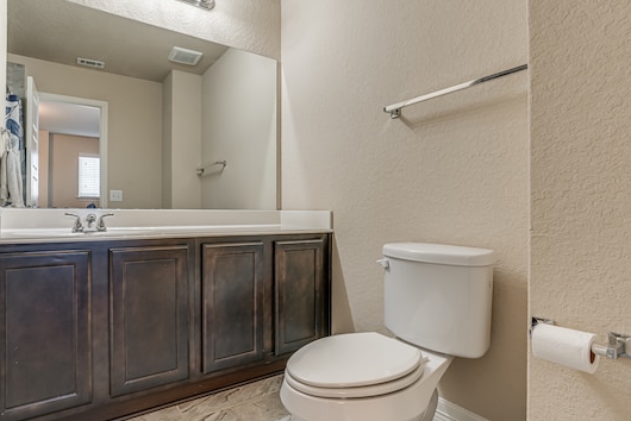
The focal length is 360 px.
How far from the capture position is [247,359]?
1.72m

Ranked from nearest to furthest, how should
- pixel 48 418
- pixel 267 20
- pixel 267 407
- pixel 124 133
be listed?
pixel 48 418 → pixel 267 407 → pixel 124 133 → pixel 267 20

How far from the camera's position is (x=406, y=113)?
163 centimetres

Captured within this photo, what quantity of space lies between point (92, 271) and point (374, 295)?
1264 millimetres

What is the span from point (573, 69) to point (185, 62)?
2.04m

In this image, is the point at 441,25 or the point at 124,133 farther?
the point at 124,133

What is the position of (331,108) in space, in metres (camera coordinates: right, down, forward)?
(0.08, -0.58, 2.05)

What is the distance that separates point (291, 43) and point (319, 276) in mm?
1550

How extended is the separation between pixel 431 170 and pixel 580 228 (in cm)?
83

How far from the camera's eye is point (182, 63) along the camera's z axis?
215 centimetres

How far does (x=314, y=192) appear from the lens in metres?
2.17

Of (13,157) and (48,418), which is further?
(13,157)

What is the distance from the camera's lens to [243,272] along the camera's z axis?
173cm

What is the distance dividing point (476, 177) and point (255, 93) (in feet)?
5.21

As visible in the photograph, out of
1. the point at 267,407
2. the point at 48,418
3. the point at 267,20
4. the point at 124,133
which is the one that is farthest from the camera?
the point at 267,20

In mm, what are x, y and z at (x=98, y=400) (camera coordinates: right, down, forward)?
(-852, 743, 1329)

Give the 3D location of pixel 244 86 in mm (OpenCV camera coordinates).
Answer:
(-478, -827, 2356)

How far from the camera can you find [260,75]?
2.41 meters

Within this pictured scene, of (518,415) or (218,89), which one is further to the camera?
(218,89)

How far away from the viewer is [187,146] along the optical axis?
216 centimetres

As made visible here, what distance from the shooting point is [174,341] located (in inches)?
59.6

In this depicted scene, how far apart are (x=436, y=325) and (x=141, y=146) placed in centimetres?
179

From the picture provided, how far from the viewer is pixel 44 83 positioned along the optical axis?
173 cm
